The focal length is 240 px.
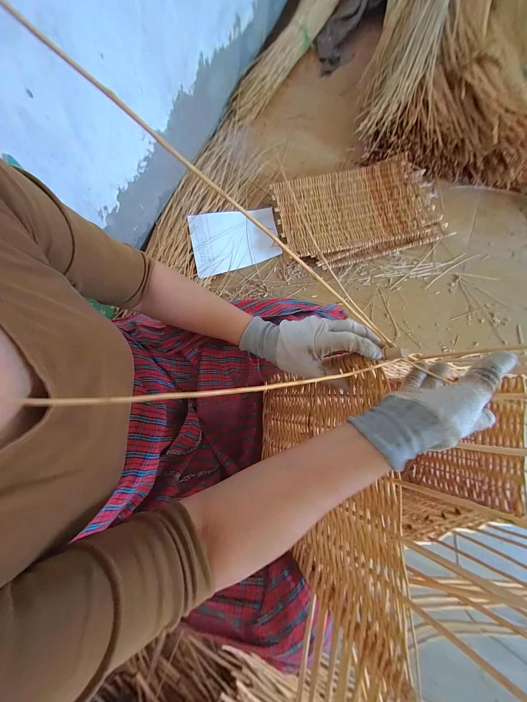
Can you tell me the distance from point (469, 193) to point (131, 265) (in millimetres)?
1320

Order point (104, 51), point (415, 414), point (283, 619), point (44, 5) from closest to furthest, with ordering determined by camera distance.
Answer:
1. point (415, 414)
2. point (283, 619)
3. point (44, 5)
4. point (104, 51)

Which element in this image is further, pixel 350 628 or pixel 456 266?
pixel 456 266

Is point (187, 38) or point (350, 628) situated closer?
point (350, 628)

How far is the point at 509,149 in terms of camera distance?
31.38 inches

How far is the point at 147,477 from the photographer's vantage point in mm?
368

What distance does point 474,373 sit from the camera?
233 millimetres

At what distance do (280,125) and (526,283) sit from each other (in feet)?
3.985

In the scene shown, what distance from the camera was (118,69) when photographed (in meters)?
0.608

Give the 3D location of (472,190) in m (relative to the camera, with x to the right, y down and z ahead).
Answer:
(0.853, -0.658, 0.970)

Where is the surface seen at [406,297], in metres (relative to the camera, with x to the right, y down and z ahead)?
(0.544, -0.203, 0.903)

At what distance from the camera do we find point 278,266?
3.076ft

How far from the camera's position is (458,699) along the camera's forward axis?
24.31 inches

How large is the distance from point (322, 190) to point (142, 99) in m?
0.643

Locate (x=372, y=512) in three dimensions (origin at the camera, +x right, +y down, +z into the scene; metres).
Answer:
(0.134, 0.198, 0.291)

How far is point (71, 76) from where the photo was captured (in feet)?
1.695

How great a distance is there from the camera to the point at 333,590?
311 mm

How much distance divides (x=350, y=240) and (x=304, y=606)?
100.1cm

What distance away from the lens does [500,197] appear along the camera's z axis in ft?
3.172

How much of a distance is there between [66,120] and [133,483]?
0.796 meters

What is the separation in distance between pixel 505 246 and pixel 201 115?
1310 mm

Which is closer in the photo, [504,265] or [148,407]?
[148,407]

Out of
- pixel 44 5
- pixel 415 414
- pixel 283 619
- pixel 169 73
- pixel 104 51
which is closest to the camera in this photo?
pixel 415 414
